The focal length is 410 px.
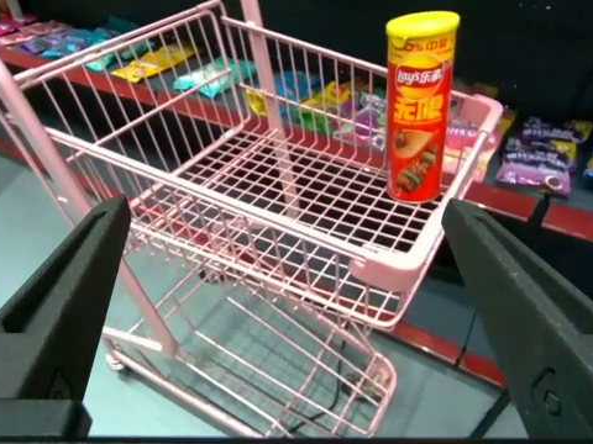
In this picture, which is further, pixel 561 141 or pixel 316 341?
pixel 316 341

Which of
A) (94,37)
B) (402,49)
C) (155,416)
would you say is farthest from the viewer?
(94,37)

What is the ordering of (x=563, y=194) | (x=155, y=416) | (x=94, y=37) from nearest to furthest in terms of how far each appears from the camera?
(x=563, y=194)
(x=155, y=416)
(x=94, y=37)

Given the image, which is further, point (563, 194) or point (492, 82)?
point (492, 82)

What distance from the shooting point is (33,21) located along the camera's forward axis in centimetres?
138.1

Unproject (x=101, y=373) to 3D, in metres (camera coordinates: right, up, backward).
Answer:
(-0.495, -0.387, -0.972)

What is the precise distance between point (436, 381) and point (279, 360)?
0.381 meters

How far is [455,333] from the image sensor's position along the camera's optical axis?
986mm

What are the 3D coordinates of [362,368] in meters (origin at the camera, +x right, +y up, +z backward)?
(0.157, -0.350, -0.966)

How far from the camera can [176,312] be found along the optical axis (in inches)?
43.49

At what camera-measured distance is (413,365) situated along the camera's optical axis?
1.021 m

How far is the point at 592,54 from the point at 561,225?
35.1 cm

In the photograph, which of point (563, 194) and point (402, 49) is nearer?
point (402, 49)

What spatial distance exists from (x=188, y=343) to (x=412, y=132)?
0.823 m

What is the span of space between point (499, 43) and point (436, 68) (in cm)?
55.2

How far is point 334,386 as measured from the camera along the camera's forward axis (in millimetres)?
950

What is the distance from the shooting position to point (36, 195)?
1531 mm

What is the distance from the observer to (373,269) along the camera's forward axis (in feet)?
0.973

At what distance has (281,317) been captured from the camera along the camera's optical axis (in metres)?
1.079

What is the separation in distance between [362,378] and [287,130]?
0.561 m

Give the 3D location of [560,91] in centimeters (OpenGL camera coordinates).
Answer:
(52.9, 26.2, -85.8)

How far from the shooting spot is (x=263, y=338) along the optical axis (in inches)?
41.03

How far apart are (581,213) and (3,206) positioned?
5.949 ft
